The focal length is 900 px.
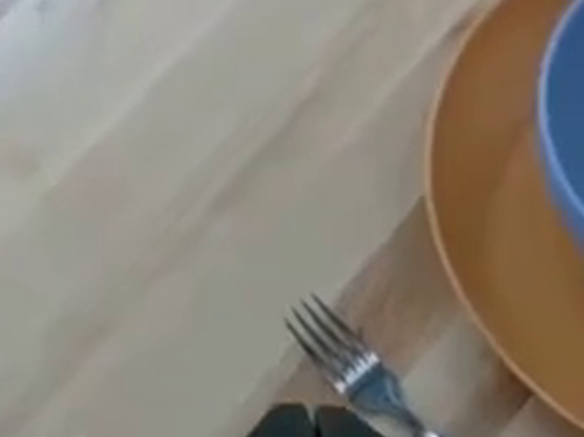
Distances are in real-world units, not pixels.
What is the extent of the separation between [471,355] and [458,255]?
0.140 ft

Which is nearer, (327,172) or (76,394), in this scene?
(76,394)

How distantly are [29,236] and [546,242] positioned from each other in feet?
0.765

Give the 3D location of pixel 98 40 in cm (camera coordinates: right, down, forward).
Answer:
(-9.7, -8.8, 45.0)

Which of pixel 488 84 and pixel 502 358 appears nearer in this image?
pixel 502 358

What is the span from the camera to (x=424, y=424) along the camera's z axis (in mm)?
370

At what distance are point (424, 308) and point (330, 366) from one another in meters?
0.048

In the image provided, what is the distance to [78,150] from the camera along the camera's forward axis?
427 mm

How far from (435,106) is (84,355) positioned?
18.7 cm

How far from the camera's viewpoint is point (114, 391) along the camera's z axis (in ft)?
1.249

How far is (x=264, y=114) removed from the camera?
430 mm

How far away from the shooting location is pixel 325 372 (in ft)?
1.248

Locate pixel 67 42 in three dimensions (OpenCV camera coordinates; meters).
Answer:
(-0.113, -0.087, 0.450)

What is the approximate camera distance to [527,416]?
0.370 metres

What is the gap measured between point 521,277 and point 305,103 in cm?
12.8

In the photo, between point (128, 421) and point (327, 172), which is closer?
point (128, 421)

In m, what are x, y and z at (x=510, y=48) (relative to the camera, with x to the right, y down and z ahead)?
(0.098, -0.076, 0.418)

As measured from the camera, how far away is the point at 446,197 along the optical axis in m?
0.395

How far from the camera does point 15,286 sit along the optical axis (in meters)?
0.402

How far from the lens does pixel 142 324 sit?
39.2 centimetres

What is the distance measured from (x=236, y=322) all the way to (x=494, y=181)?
0.430ft
